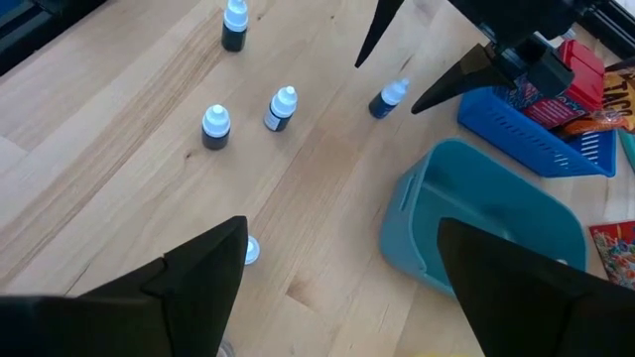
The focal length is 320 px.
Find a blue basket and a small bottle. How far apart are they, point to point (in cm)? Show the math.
Blue basket: at (557, 159), depth ≈ 30.6 cm
Small bottle: at (391, 95), depth ≈ 27.1 cm
Offset across the image ≈ 17.5 cm
Depth offset = 30.6 − 27.1 = 3.5 cm
Total distance = √(offset across the image² + depth offset²) = √(17.5² + 3.5²) = 17.8 cm
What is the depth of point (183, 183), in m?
0.226
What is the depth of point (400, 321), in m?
0.247
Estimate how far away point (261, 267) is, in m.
0.226
